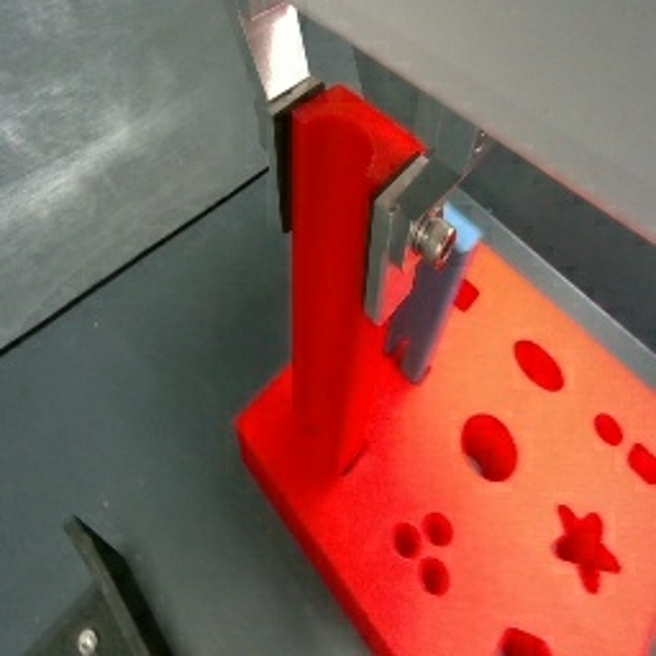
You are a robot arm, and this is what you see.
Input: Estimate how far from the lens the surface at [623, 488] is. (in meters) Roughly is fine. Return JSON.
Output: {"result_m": 0.25}
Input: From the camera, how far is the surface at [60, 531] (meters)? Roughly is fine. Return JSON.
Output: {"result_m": 0.27}
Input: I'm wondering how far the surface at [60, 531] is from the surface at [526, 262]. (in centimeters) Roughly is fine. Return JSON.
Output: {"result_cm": 43}
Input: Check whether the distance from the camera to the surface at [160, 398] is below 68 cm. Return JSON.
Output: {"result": true}
